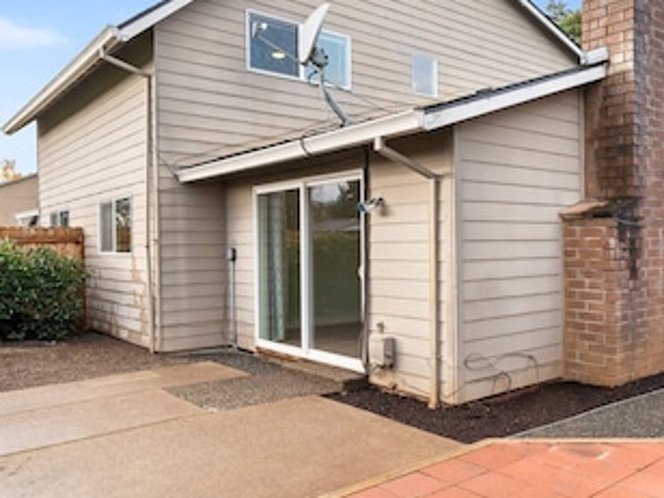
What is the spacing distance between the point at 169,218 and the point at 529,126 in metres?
5.04

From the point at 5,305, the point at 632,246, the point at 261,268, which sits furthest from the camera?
the point at 5,305

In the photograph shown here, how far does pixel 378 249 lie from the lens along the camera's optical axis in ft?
19.6

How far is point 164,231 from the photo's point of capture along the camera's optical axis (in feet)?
27.9

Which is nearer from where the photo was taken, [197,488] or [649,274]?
[197,488]

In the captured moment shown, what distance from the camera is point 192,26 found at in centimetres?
834

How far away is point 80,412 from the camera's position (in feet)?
18.4

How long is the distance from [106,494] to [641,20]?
616cm

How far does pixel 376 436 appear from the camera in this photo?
450cm

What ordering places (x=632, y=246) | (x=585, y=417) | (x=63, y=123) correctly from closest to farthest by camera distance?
(x=585, y=417), (x=632, y=246), (x=63, y=123)

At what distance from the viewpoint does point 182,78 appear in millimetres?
8354

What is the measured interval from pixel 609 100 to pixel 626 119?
1.00 ft

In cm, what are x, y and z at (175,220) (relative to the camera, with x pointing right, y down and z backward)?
(-200, -38, -856)

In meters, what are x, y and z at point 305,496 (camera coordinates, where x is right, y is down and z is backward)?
(-0.12, 1.42, -3.51)

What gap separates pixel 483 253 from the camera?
5.27 m

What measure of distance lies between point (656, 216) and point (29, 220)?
55.2 ft

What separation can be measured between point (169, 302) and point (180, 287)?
0.24 m

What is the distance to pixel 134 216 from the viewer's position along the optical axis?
9.18 m

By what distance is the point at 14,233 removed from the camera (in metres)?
10.4

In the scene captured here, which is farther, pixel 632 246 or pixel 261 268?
pixel 261 268

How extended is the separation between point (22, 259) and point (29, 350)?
1.55m

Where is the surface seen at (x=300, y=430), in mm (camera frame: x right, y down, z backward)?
(-200, 1400, -4761)

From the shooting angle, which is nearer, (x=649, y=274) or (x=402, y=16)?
(x=649, y=274)
